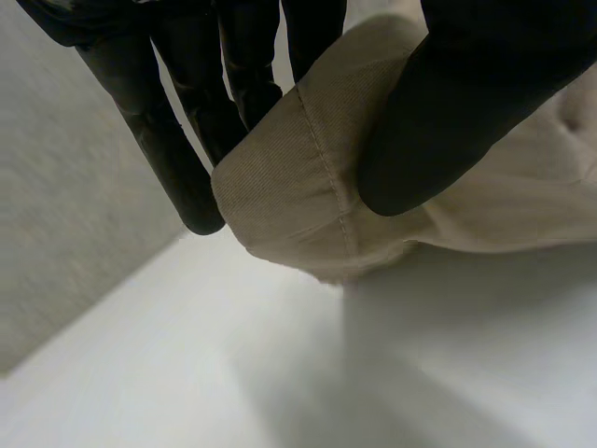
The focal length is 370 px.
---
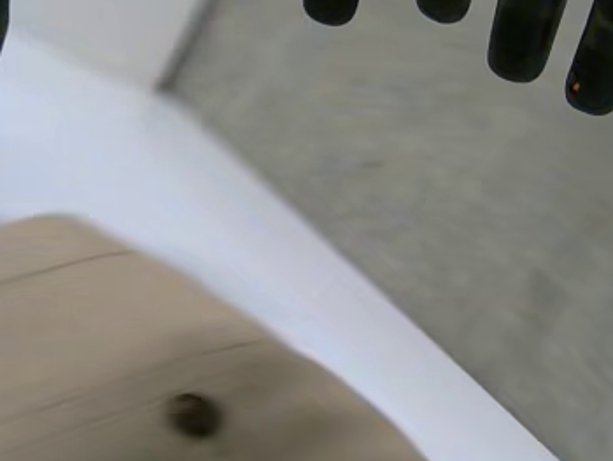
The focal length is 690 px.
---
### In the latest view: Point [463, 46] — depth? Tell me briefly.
Maybe 73.8 centimetres.

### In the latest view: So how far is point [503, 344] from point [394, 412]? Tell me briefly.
Roughly 21.8 centimetres in a straight line.

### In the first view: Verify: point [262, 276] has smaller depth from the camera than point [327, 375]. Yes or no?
no

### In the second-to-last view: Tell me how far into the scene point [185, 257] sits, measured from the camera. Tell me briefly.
56.8 centimetres from the camera.

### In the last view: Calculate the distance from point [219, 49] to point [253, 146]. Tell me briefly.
approx 16.8 centimetres

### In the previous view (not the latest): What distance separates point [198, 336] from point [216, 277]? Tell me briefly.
About 9.1 centimetres.

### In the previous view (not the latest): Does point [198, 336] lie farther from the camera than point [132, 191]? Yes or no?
no

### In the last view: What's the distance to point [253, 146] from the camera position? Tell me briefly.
Point [253, 146] sits about 90.2 centimetres away.

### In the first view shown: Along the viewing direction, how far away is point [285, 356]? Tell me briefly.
I'd say 29.2 centimetres.

